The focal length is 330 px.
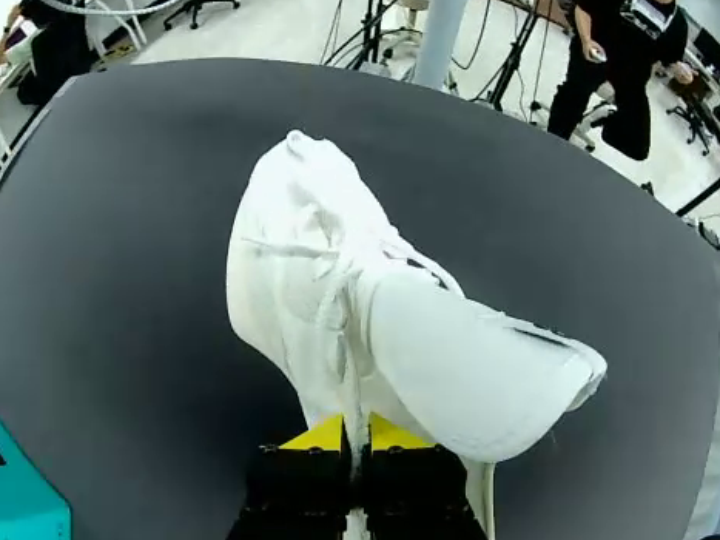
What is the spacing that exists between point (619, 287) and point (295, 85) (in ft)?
1.685

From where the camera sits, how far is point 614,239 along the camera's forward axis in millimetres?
341

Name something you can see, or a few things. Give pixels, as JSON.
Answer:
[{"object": "shoe", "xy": [376, 313]}]

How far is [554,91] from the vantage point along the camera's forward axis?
5.266 feet

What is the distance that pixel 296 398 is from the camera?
0.866 feet

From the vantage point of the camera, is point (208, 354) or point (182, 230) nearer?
point (208, 354)

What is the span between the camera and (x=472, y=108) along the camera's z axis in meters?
0.404

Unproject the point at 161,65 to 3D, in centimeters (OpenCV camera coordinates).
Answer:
(-38.2, -40.6, 45.3)

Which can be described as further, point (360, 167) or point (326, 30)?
point (326, 30)

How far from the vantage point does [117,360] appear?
265 millimetres

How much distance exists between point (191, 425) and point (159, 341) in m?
0.089

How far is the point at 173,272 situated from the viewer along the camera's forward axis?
0.302 meters

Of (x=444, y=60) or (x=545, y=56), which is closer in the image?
(x=444, y=60)

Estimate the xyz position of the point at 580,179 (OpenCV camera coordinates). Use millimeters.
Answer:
(311, -133, 373)

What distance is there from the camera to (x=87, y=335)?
0.891 feet

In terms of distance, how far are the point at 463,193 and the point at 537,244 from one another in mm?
102

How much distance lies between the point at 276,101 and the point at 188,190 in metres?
0.172

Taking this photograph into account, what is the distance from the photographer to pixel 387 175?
351 mm
